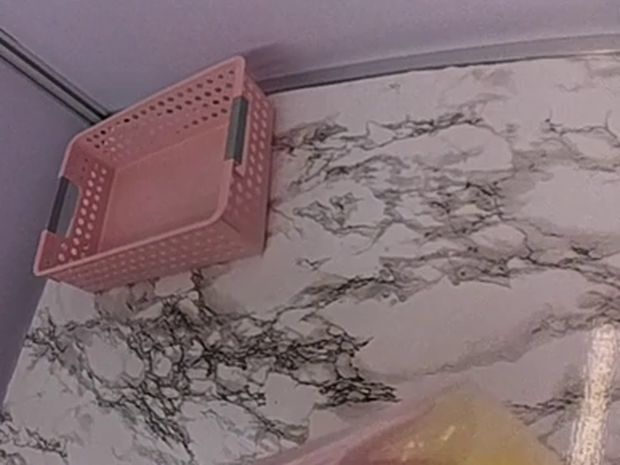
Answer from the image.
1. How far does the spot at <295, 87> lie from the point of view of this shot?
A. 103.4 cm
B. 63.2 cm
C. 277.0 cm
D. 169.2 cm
B
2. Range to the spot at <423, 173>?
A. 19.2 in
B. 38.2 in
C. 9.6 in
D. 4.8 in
A
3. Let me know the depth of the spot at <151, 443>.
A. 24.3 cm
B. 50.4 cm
B
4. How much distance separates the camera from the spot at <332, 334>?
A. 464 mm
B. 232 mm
A
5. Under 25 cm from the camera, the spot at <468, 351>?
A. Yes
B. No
B
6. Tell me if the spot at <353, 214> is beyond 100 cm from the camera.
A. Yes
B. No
B
